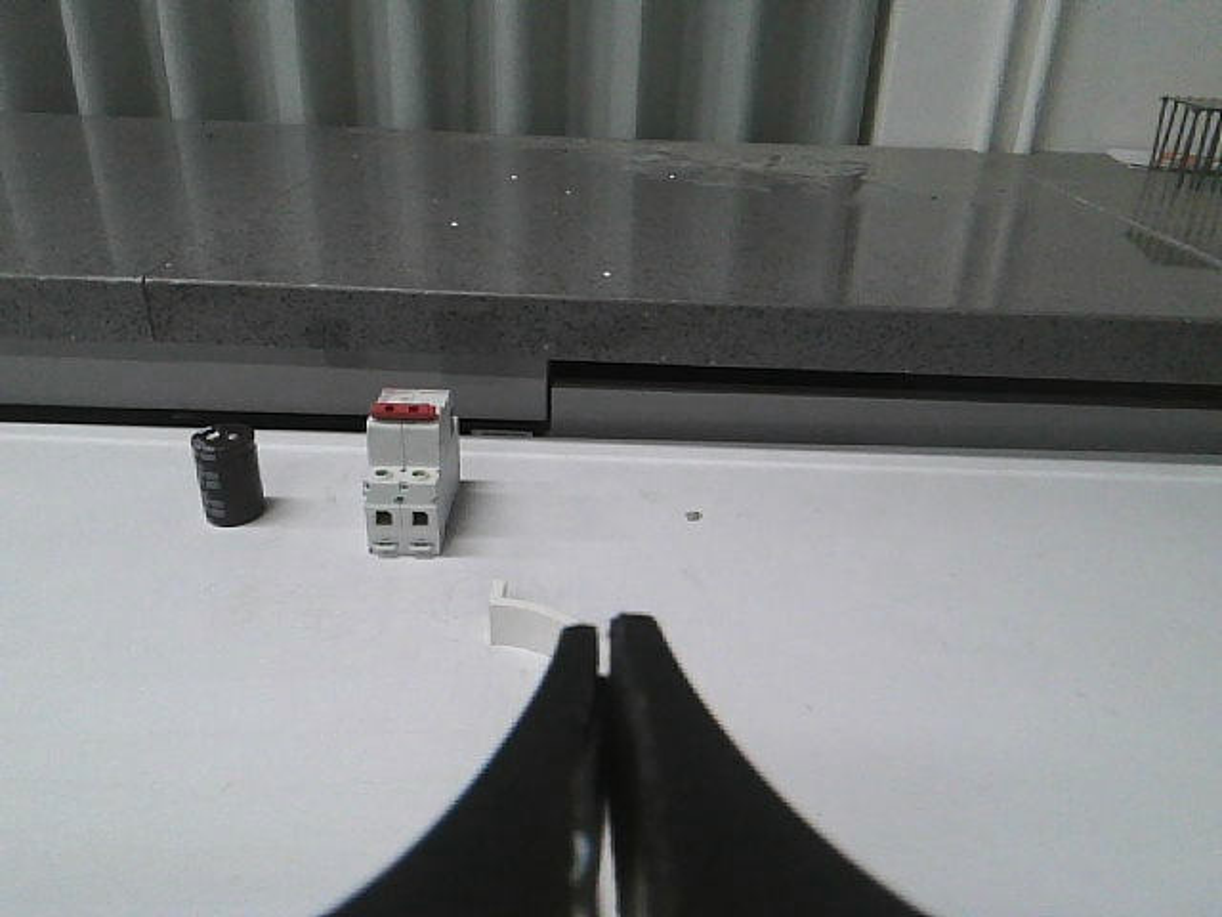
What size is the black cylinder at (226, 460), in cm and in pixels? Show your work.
Real size ≈ 5.2 cm
Endpoints: (220, 424), (237, 524)
Size in pixels = √((237 − 220)² + (524 − 424)²) = 101 px
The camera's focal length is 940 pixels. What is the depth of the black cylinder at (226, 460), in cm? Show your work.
Depth = focal length × real size / size in pixels = 940 × 5.2 / 101 = 48.4 cm
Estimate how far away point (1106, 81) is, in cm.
104.5
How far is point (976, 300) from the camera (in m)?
0.552
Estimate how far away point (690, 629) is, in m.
0.425
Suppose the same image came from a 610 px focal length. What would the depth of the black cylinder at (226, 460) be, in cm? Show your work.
Depth = focal length × real size / size in pixels = 610 × 5.2 / 101 = 31.4 cm
